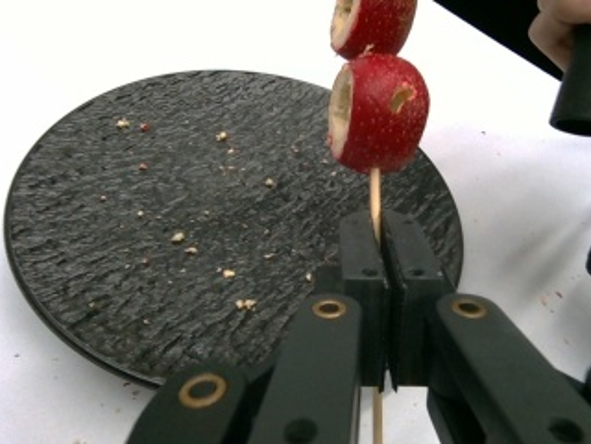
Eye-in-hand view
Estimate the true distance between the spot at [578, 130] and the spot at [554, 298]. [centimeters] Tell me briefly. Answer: Close to 11.1 centimetres.
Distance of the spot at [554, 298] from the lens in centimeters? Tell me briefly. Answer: Looks like 21.0 centimetres.
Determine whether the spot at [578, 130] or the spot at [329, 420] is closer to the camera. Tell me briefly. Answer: The spot at [329, 420], it seems.
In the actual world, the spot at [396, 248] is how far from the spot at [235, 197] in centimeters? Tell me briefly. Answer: Approximately 13.7 centimetres.
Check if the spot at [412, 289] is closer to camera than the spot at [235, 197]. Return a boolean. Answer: True
